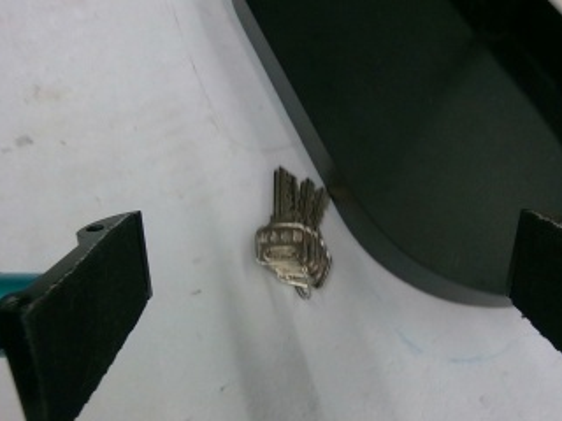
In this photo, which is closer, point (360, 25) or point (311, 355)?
point (311, 355)

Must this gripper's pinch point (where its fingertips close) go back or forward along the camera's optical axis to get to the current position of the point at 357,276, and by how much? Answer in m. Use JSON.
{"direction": "forward", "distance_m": 0.066}

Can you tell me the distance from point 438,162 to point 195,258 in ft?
0.439

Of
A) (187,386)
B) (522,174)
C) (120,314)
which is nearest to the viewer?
(120,314)

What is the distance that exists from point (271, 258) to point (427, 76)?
0.143 metres

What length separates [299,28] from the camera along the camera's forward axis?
23.3 centimetres

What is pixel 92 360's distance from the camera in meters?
0.070

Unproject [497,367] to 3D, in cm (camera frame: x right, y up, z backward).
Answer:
(9.4, -6.8, -16.4)

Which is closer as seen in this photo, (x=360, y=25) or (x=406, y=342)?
(x=406, y=342)

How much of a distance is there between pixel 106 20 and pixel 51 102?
0.065 m

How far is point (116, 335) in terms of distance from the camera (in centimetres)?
7.9

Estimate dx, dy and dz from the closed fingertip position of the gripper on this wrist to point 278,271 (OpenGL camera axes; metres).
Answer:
(-0.011, -0.021, -0.063)

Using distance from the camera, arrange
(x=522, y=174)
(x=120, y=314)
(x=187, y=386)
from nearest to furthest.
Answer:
(x=120, y=314)
(x=187, y=386)
(x=522, y=174)

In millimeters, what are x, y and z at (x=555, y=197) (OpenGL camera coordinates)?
(141, 7, -193)

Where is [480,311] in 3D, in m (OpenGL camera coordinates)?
(0.091, -0.046, -0.173)

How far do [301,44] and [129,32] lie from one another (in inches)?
4.14

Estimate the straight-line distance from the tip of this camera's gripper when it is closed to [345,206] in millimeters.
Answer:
69

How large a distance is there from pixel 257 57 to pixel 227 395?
181 millimetres

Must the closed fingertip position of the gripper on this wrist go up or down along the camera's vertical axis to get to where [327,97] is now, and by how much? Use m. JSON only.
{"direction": "up", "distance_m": 0.070}

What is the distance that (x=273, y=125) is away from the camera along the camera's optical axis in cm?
20.9

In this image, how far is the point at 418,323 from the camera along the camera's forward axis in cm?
17.1

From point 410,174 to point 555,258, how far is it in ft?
0.397

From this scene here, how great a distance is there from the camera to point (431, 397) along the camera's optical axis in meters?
0.159

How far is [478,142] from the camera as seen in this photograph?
0.205 m

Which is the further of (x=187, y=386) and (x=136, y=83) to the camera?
(x=136, y=83)

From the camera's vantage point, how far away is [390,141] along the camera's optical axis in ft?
0.672

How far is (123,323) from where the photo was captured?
8.2 centimetres
